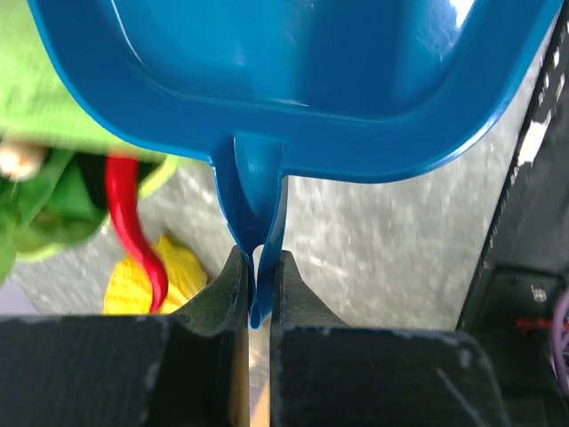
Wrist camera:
Next, the distance between the surface at <310, 97> and the surface at <160, 131>. Roughly is fine.
About 2in
Next, the distance between the surface at <158, 167> and the surface at <413, 134>. Roughly is fine.
About 8in
Next, the distance between the surface at <224, 174> and the surface at <90, 310>. Roughly is fine.
About 24in
